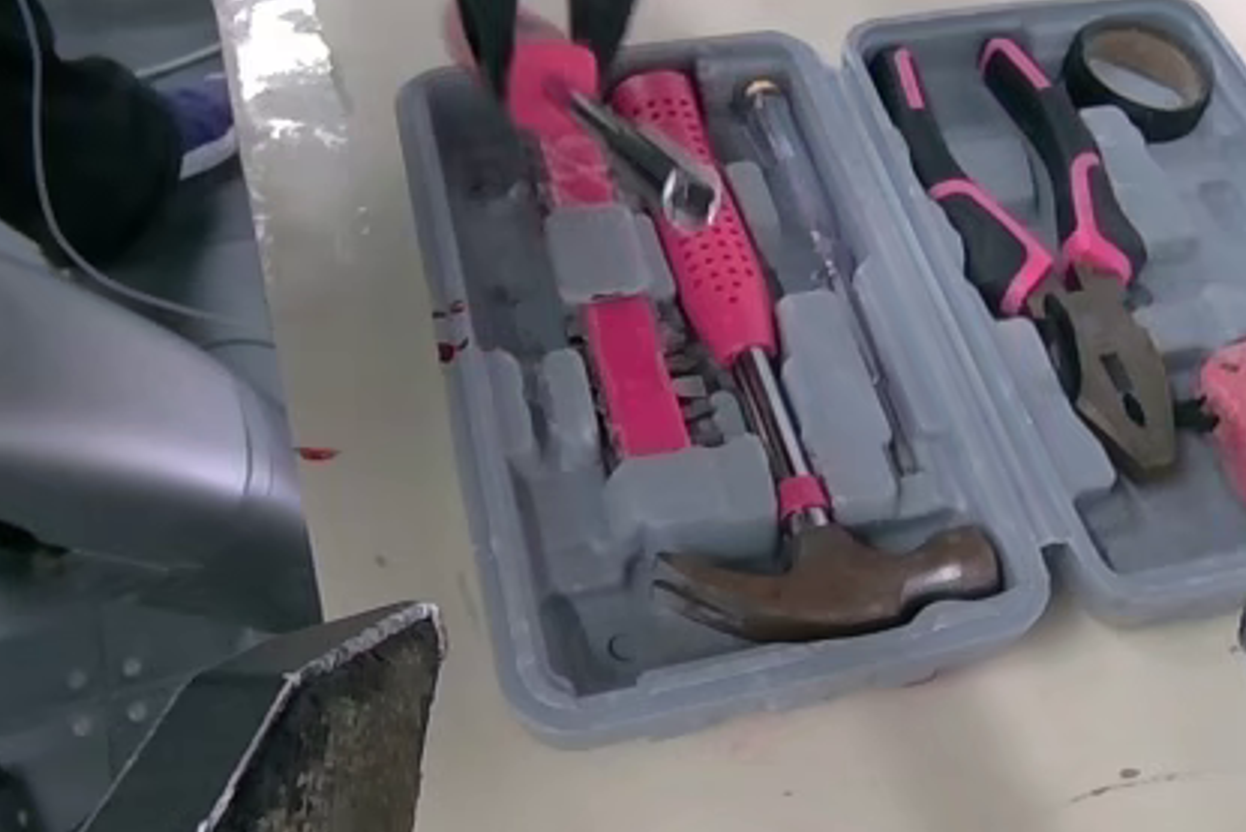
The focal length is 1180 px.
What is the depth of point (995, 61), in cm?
33.0
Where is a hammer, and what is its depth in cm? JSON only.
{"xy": [842, 584], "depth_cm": 25.2}
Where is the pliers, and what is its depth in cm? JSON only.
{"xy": [1070, 283], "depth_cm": 29.6}
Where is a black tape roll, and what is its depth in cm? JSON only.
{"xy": [1130, 43], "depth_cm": 33.9}
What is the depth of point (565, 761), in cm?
24.5
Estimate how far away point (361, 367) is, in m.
0.293
